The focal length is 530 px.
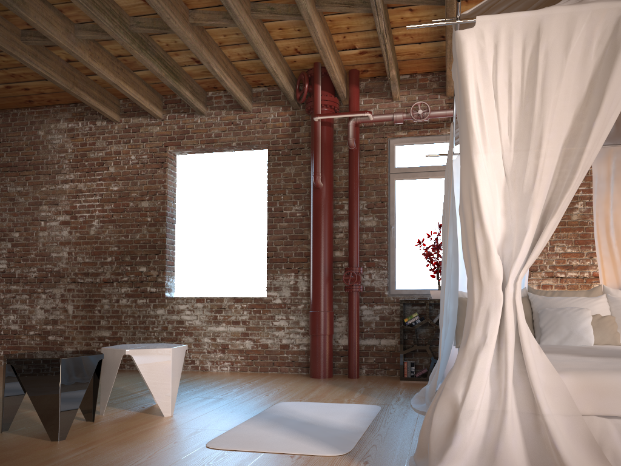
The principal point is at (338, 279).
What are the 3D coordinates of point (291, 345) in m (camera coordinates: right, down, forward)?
(-0.52, 0.76, 6.15)

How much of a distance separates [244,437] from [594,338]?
2547 millimetres

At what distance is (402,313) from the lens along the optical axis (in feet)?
18.4

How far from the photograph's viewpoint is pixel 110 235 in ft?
21.9

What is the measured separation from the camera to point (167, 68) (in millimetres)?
5595

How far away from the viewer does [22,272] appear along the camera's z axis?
6920 millimetres

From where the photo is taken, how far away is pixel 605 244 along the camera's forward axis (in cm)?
435

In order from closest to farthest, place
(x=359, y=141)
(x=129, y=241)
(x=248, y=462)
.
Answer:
(x=248, y=462)
(x=359, y=141)
(x=129, y=241)

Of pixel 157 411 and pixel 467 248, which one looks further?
pixel 157 411

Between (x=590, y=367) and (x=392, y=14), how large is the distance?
3714mm

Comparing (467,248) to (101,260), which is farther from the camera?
(101,260)

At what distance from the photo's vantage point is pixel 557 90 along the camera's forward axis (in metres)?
2.30

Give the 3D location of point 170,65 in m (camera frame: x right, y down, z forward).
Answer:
(-1.77, -2.26, 5.66)

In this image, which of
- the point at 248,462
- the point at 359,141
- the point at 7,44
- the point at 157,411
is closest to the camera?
the point at 248,462

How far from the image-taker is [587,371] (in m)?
2.44

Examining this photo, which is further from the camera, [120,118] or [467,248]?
[120,118]

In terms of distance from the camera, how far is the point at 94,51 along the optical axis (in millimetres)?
5334

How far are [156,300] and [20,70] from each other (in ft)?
9.74

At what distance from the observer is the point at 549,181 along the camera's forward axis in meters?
2.34

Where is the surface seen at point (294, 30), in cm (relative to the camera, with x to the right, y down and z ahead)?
(-42, -239, 513)

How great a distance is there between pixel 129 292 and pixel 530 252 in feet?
17.8

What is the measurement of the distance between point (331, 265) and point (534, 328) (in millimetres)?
2400

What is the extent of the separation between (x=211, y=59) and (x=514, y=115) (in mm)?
3817
